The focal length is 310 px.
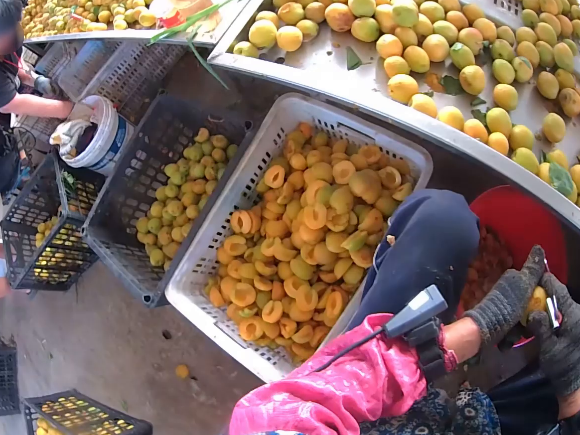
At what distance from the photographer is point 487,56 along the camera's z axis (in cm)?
41.6

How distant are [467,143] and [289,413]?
37.3 cm

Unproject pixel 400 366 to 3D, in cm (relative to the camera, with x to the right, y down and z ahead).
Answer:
(11.4, 14.3, 26.4)

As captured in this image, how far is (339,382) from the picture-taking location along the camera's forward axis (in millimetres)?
270

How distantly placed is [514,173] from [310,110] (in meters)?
0.445

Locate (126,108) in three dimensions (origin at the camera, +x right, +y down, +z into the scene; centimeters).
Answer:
(-65.4, -45.7, 107.6)

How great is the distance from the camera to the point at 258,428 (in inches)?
9.19

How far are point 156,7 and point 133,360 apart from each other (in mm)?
1062

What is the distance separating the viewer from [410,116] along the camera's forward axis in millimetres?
384

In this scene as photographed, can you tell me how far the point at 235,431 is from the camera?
245 mm

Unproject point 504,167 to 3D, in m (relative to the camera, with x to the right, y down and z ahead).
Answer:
(0.293, -0.064, 0.335)

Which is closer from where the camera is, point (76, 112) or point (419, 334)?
point (419, 334)

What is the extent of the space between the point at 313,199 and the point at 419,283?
0.335 meters

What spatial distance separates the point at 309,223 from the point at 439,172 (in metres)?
0.512

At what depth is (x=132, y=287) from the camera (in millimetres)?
622

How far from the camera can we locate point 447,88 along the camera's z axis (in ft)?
1.381

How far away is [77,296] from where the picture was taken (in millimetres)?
1013

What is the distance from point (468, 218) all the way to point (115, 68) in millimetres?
1187

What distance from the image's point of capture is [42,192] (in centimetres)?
105.3
